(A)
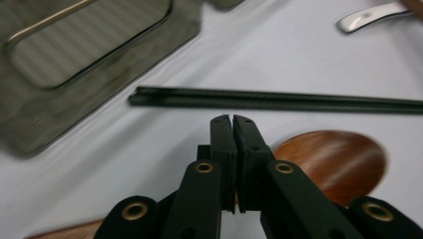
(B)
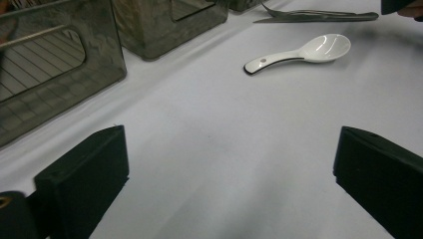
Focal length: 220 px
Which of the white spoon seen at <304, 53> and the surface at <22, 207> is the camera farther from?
white spoon seen at <304, 53>
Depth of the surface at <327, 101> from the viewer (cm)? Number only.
21.1
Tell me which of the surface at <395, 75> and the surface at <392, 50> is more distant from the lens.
surface at <392, 50>
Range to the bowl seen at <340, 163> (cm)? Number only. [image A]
10.7
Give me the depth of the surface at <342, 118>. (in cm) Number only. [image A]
14.5
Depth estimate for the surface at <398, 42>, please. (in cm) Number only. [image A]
18.3
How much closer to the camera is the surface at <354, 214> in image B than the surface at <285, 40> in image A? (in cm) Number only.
3.7
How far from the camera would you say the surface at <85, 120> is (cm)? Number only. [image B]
16.8
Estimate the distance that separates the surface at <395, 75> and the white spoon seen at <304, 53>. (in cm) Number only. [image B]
11.4
